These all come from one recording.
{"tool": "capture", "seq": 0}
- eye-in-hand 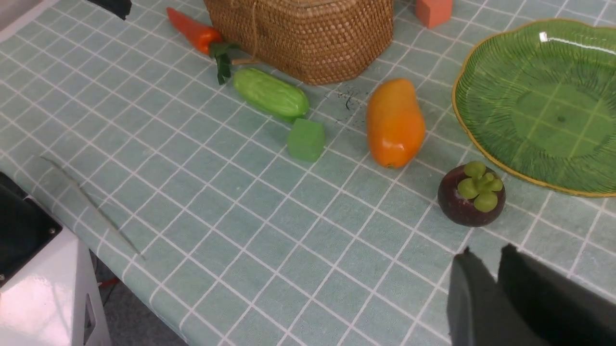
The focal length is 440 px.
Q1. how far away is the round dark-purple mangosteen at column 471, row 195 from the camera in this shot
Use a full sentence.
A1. The round dark-purple mangosteen at column 471, row 195 appears at a camera distance of 41.4 centimetres.

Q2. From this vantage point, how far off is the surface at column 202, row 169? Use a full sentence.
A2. The camera sees the surface at column 202, row 169 at a depth of 54.9 centimetres.

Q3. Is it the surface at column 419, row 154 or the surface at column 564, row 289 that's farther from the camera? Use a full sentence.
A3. Of the pair the surface at column 419, row 154 and the surface at column 564, row 289, the one farther out is the surface at column 419, row 154.

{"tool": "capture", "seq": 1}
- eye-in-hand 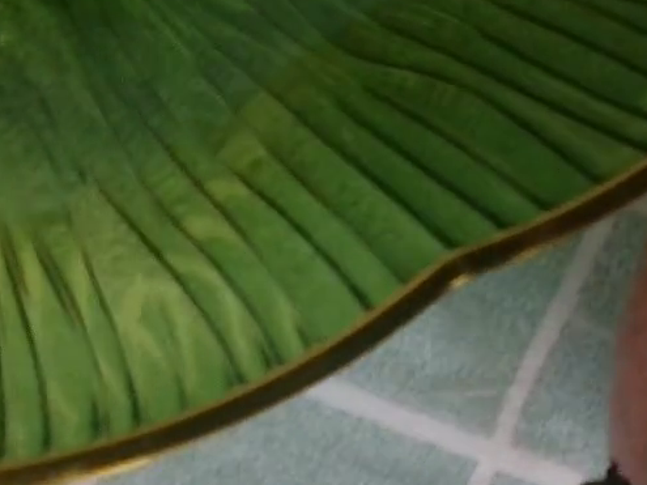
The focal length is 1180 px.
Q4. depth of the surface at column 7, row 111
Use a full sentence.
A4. From the viewpoint of this photo, the surface at column 7, row 111 is 14.8 centimetres away.

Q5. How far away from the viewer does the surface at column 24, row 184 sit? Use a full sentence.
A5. The distance from the camera to the surface at column 24, row 184 is 14.5 centimetres.

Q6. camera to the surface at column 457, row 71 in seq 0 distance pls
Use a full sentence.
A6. Seen from the camera, the surface at column 457, row 71 in seq 0 lies at a depth of 57.5 centimetres.

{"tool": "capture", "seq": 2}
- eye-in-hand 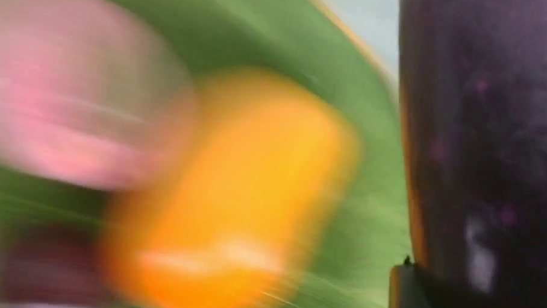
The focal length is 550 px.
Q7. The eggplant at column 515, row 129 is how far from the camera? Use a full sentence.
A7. The eggplant at column 515, row 129 appears at a camera distance of 9.5 centimetres.

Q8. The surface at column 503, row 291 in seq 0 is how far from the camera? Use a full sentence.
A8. Looking through the camera, the surface at column 503, row 291 in seq 0 is about 9.9 centimetres away.

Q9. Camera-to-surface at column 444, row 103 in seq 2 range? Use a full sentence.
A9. The surface at column 444, row 103 in seq 2 is at a depth of 9.7 centimetres.

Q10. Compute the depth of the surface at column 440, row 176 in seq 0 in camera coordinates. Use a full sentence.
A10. The z-distance from the camera to the surface at column 440, row 176 in seq 0 is 49.6 centimetres.

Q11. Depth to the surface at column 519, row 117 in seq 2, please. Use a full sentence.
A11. The photo places the surface at column 519, row 117 in seq 2 at a depth of 9.5 centimetres.

